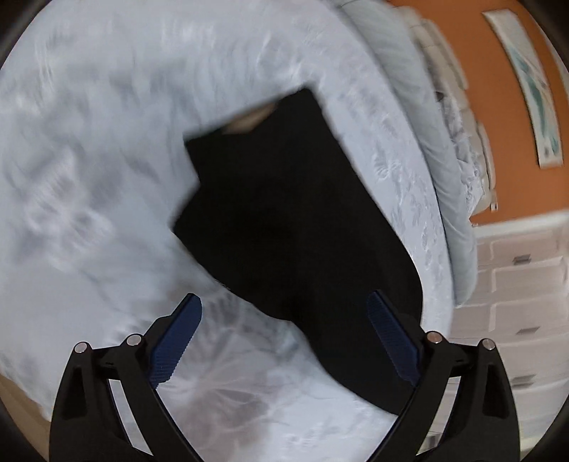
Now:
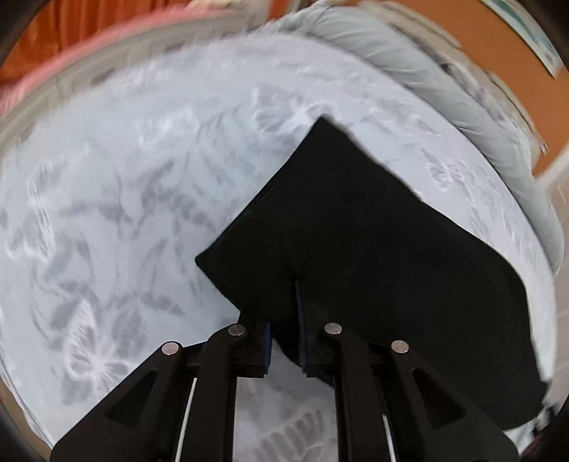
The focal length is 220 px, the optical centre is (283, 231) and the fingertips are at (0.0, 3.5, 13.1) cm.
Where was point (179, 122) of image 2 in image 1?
[199, 34]
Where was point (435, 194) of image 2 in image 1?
[370, 178]
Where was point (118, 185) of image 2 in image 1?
[133, 66]
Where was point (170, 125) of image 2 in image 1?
[191, 33]
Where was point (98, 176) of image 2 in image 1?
[116, 52]
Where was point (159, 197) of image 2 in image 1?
[166, 88]
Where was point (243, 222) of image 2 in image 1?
[226, 135]
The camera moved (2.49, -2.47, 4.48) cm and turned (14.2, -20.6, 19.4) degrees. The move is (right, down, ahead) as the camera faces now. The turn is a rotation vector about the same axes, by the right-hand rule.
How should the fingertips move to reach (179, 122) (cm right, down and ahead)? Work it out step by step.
In image 1: (199, 34)
Lens distortion: too large to triangulate
Depth ≈ 18.7 cm
Right of the camera ≈ -10.7 cm
Down from the camera ≈ -11.1 cm
Offset = (right, down, depth) - fingertips = (-10.7, -11.1, 18.7) - (0.0, 3.5, 13.1) = (-10.7, -14.6, 5.6) cm
Between the fingers? no
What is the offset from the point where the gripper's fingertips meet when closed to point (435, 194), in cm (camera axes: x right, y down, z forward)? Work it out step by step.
In image 1: (370, 178)
Lens distortion: too large to triangulate
Depth ≈ 24.5 cm
Right of the camera ≈ 20.8 cm
Down from the camera ≈ -5.0 cm
Offset = (right, down, depth) - fingertips = (20.8, -5.0, 24.5) - (0.0, 3.5, 13.1) = (20.8, -8.5, 11.4) cm
Between the fingers? no
